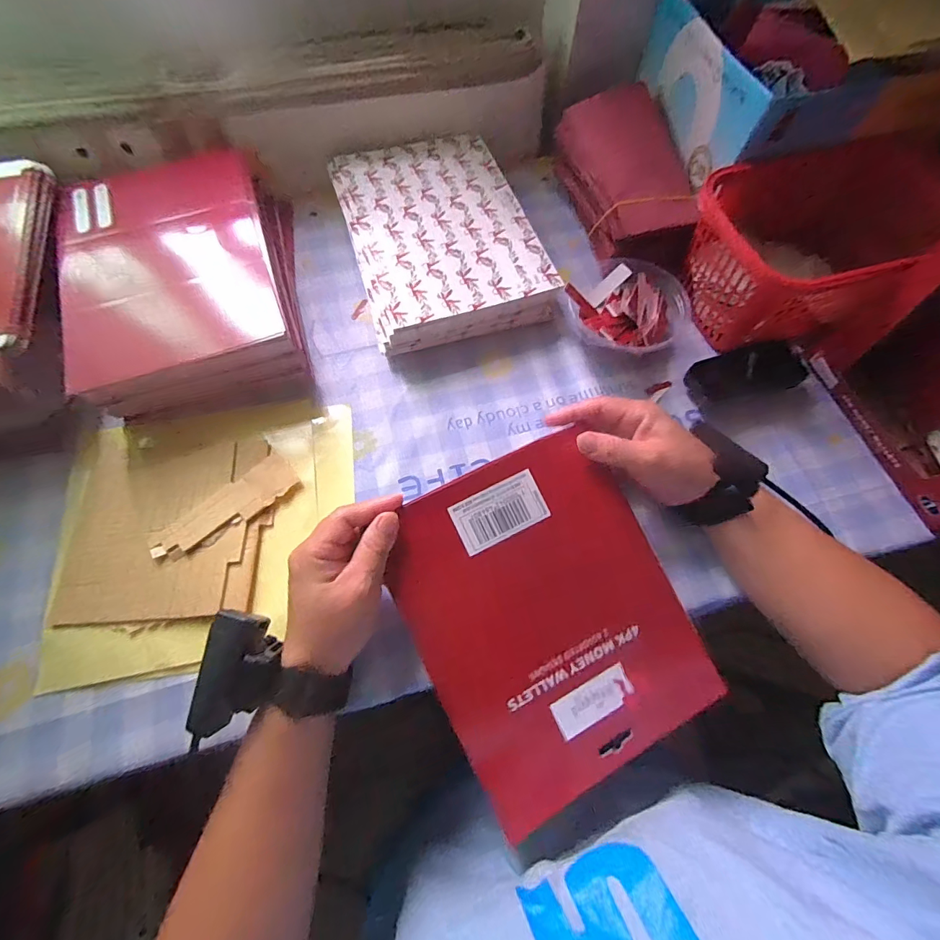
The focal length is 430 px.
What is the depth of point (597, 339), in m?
0.422
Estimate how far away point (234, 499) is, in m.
0.371
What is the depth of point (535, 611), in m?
0.320
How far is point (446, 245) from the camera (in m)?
0.458
